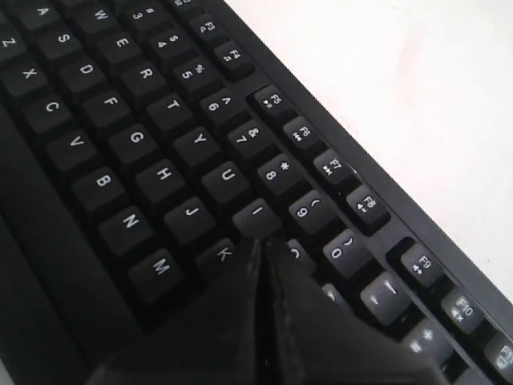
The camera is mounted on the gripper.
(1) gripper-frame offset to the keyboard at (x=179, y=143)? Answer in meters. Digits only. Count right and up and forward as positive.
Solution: -0.031, +0.032, +0.047
